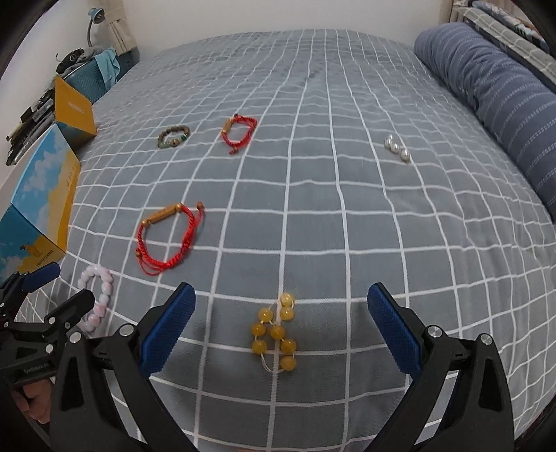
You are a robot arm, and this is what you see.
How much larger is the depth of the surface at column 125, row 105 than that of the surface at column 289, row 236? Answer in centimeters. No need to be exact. 28 cm.
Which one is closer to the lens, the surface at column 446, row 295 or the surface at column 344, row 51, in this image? The surface at column 446, row 295.
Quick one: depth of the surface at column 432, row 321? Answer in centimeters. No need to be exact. 13 cm.
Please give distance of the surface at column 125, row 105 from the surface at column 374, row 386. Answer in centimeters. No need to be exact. 82 cm.
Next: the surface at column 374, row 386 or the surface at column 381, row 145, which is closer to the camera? The surface at column 374, row 386.
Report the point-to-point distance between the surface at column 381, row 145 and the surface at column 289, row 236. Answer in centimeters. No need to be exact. 17 cm.
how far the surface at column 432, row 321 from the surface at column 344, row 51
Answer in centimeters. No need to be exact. 84 cm.
